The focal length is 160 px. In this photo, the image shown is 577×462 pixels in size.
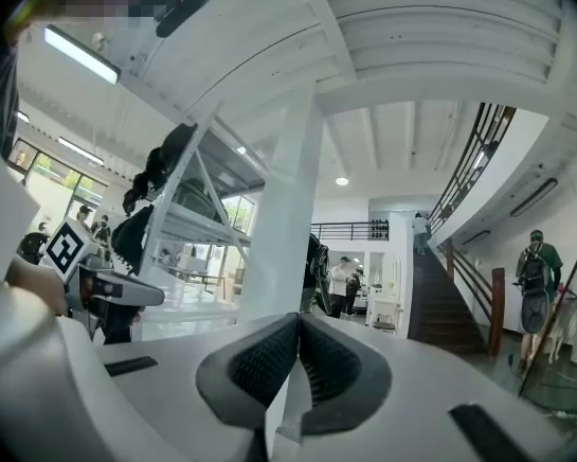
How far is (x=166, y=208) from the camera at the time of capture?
0.49m

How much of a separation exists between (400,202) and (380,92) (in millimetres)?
6734

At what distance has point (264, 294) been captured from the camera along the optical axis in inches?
27.26

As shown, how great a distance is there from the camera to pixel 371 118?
13.576ft

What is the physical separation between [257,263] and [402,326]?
2.43 meters

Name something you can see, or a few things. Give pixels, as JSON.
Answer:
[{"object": "staircase", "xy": [444, 302]}]

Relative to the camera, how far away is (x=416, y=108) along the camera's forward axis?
3164 millimetres

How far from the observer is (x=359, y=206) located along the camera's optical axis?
22.350 feet

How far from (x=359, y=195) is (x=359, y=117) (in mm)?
3492

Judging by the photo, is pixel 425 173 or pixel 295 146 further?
pixel 425 173

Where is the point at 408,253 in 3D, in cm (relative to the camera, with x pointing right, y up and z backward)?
(184.1, -36.0, -205.0)

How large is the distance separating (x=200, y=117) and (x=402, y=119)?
224.45 inches

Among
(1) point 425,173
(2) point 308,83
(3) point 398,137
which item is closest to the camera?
(2) point 308,83

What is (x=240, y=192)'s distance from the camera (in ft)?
4.09

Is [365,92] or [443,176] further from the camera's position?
[443,176]

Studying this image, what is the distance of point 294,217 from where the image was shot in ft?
2.63

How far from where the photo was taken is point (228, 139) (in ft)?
2.47

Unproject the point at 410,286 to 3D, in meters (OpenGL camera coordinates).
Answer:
(1.802, -0.844, -1.907)
